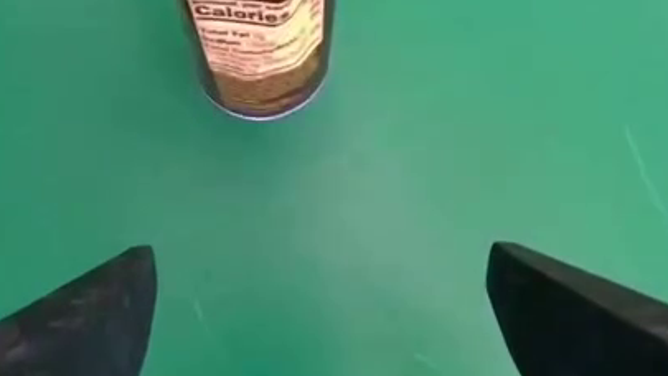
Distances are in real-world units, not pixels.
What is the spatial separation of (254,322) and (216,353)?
0.015 meters

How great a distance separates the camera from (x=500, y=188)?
18.7 centimetres

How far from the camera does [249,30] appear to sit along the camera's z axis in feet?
0.417

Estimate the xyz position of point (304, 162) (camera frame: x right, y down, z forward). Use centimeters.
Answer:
(-1.1, -0.9, 18.4)

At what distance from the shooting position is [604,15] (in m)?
0.206

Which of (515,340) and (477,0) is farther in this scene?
(477,0)

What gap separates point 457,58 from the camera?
0.198m

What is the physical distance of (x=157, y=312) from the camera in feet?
0.553

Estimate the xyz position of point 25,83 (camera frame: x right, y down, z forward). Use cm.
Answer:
(-11.3, -3.9, 18.4)

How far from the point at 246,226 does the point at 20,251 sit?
77mm

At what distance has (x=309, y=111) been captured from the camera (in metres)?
0.189

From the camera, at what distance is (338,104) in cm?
19.0

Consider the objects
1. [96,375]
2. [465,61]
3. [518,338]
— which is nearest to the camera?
[96,375]

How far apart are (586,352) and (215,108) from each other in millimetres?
140

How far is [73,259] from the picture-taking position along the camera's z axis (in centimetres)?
17.0

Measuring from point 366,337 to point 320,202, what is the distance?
4.6cm

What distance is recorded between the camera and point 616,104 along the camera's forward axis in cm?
19.8

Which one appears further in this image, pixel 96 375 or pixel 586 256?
pixel 586 256

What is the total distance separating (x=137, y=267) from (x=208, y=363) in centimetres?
8.7

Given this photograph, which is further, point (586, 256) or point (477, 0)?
point (477, 0)

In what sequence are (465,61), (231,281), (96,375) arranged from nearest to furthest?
(96,375) → (231,281) → (465,61)

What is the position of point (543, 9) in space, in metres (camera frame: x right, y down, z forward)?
(0.075, -0.065, 0.205)

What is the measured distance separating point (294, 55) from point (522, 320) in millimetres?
86
